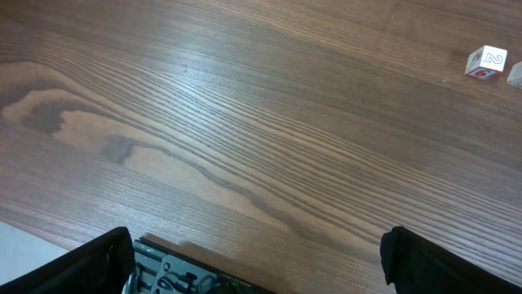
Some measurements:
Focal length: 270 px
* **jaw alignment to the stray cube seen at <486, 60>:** right by 30 cm, then up by 2 cm
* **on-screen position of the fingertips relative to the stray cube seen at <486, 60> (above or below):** below
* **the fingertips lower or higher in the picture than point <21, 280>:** higher
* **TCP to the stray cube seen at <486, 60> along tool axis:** 29 cm
